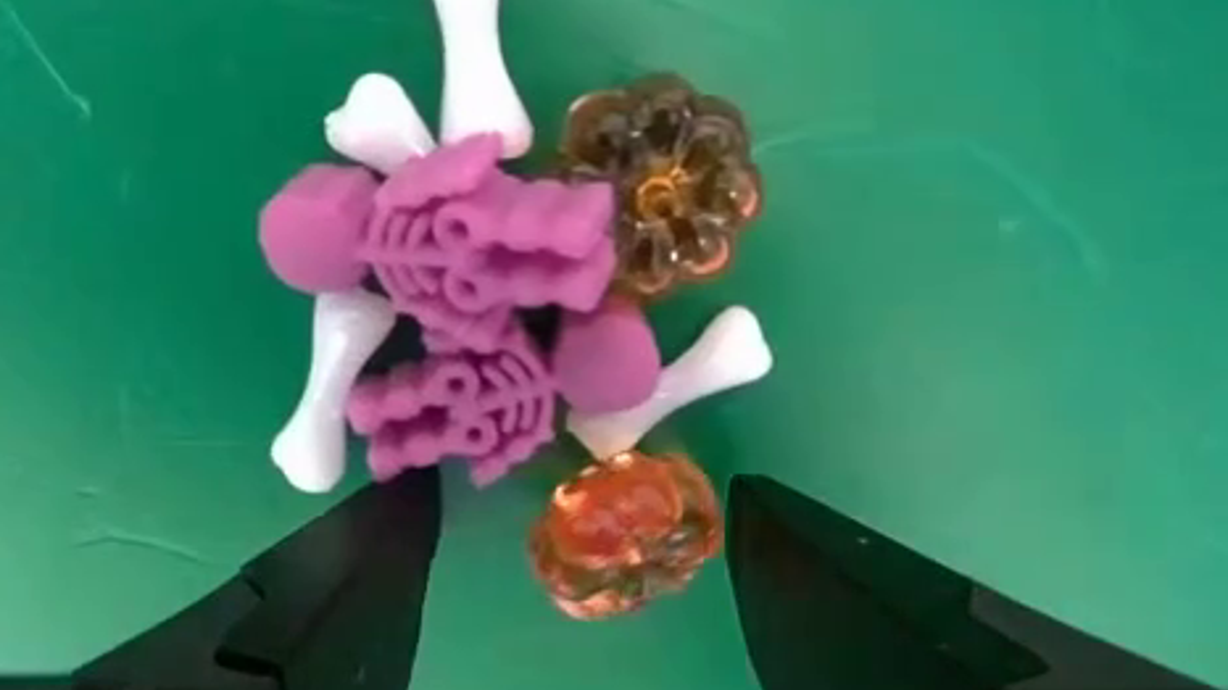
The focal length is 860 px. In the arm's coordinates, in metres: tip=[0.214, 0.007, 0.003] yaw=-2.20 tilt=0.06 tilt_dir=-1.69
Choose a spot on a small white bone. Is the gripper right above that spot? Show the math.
Small white bone: at (723, 362)
Where the gripper would land: (589, 506)
Gap right in the image ≈ 0.015 m
Gap up in the image ≈ 0.021 m
Image right, in the arm's axes = (cos(yaw), sin(yaw)) = (cos(-2.20), sin(-2.20)) = (-0.589, -0.808)
Image up, in the arm's axes = (-sin(yaw), cos(yaw)) = (0.808, -0.589)
Move = gap right · image right + gap up · image up = 0.015 · (-0.589, -0.808) + 0.021 · (0.808, -0.589) = (0.008, -0.024) m
New position = tip + move = (0.214, 0.007) + (0.008, -0.024) = (0.222, -0.017) m
Length of the move = √(0.008² + (-0.024)²) = 0.025 m
Lined up (within 0.02 m)? 0.025 ≥ 0.02, so no
